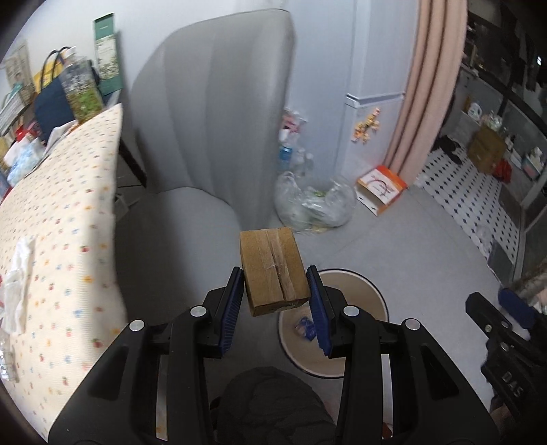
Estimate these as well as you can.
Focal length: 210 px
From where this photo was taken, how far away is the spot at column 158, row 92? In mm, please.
~401 mm.
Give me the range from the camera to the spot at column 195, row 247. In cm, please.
~46.3 cm.
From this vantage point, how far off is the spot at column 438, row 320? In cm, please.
~67.8 cm.
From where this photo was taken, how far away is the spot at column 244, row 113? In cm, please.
~30.3 cm.
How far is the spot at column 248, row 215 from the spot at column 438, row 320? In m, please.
~1.004 m.
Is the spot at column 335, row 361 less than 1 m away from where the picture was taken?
Yes.
